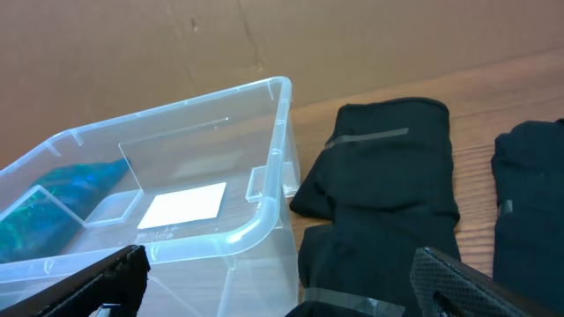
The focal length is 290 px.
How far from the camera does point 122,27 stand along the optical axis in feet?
1.87

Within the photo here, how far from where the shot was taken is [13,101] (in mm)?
679

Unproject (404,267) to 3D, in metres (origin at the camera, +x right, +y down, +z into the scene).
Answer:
(0.100, 0.087, 0.226)

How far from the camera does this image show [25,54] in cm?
61.4

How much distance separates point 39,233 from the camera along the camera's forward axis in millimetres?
384

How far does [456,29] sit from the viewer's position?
0.53 meters

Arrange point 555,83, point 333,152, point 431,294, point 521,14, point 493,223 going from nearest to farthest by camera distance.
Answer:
point 431,294, point 493,223, point 333,152, point 555,83, point 521,14

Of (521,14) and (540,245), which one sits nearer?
(540,245)

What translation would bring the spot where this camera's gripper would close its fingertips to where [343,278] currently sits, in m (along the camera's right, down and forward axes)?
(0.052, 0.065, 0.138)

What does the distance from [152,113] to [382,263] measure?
365mm

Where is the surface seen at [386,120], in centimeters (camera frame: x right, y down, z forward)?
(14.6, -5.1, 38.8)

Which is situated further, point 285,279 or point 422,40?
point 422,40

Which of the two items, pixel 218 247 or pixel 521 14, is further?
pixel 521 14

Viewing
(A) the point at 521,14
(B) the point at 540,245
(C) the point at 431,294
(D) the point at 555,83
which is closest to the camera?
(C) the point at 431,294

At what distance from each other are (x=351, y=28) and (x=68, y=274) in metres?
0.56

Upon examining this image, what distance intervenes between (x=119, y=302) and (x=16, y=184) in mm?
427

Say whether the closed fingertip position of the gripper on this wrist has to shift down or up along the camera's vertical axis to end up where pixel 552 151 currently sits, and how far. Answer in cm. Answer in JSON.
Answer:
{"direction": "up", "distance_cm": 4.1}

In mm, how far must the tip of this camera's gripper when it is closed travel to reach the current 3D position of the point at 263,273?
116

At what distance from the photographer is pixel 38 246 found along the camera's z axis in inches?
14.94

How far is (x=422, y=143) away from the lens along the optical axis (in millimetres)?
326

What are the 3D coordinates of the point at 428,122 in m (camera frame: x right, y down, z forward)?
(0.187, -0.043, 0.357)

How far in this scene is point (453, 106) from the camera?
18.22 inches

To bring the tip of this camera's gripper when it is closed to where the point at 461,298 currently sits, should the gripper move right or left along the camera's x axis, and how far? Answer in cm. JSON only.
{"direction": "right", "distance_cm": 4.6}

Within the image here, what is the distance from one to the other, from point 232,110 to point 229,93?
0.03 m

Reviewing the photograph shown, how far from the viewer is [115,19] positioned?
1.852ft

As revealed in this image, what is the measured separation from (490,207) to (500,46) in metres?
0.42

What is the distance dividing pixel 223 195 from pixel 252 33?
0.33m
